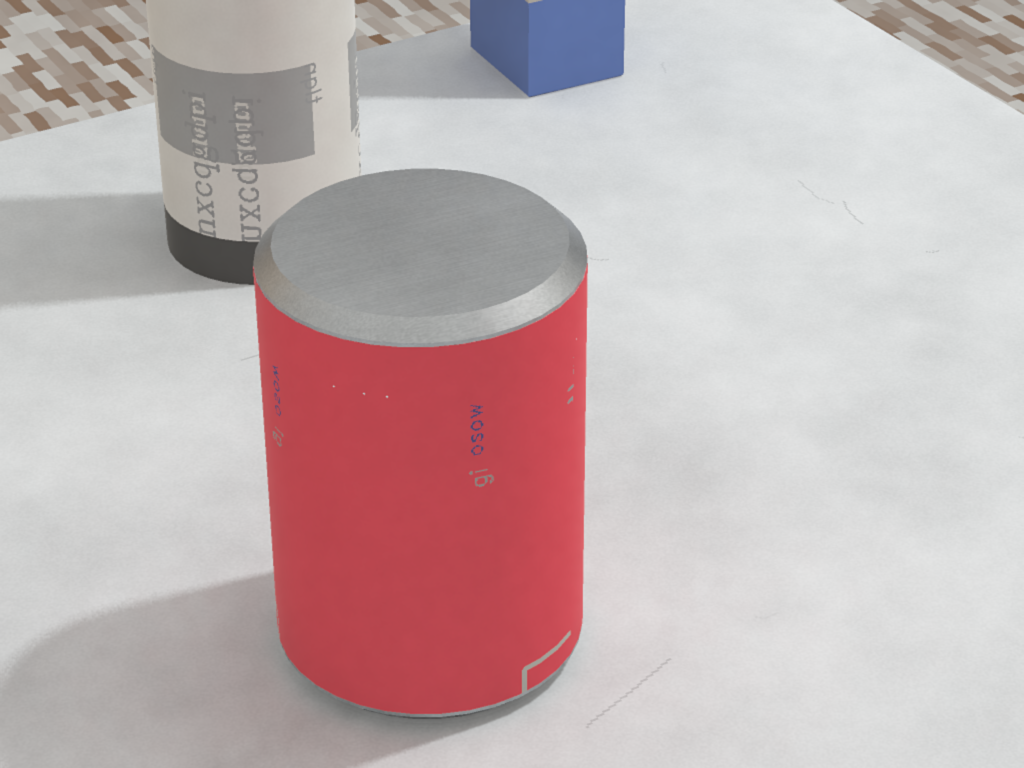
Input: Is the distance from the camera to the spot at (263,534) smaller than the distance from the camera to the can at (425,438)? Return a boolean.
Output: False
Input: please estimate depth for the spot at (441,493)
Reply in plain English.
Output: Maybe 0.561 m.
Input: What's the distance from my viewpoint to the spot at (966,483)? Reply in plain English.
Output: Looks like 0.680 m.
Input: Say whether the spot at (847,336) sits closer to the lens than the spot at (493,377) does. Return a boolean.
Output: False
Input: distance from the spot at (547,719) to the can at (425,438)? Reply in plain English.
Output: Approximately 0.086 m.
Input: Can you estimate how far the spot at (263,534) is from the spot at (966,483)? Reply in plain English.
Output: roughly 0.185 m
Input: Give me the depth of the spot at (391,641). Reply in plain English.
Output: The camera is 0.584 m from the spot at (391,641).
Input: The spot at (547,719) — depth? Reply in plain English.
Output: Looks like 0.601 m.
